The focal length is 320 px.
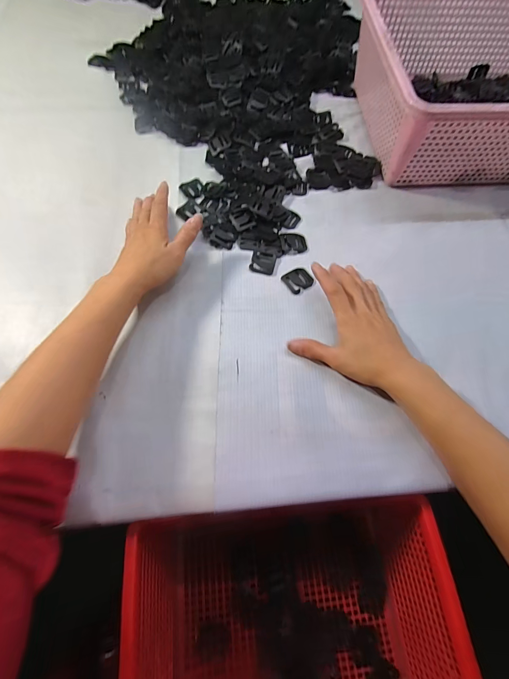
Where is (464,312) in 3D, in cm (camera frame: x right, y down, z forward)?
(24.8, -3.1, 37.9)

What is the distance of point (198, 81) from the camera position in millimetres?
522

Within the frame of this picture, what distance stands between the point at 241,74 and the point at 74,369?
0.546m

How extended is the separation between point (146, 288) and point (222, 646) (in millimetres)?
393

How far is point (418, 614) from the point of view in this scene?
334mm

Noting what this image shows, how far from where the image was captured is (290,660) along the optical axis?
342 mm

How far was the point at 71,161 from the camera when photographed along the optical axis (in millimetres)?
471

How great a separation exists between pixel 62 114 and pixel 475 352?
0.691 m

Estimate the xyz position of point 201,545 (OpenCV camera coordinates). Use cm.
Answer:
(-6.2, 24.3, 37.9)

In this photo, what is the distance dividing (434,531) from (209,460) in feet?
0.755

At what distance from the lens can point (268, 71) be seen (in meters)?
0.526

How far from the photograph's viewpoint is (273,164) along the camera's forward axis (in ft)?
1.531

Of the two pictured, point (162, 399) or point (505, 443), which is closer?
point (505, 443)

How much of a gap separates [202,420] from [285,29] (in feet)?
2.296

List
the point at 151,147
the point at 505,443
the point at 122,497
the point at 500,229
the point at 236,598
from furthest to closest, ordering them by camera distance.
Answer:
the point at 151,147
the point at 500,229
the point at 236,598
the point at 122,497
the point at 505,443

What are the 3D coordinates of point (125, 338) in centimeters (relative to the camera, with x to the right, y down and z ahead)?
(-14.3, -0.1, 35.6)

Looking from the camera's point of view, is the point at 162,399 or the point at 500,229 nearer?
the point at 162,399

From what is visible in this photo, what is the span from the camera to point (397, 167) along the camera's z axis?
43.2 cm

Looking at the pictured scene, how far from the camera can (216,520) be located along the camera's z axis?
390 millimetres

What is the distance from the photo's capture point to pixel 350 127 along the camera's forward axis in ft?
1.707

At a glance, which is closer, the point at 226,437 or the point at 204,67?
the point at 226,437

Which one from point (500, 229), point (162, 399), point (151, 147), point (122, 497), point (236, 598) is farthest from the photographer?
point (151, 147)

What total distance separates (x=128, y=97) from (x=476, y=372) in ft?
2.126
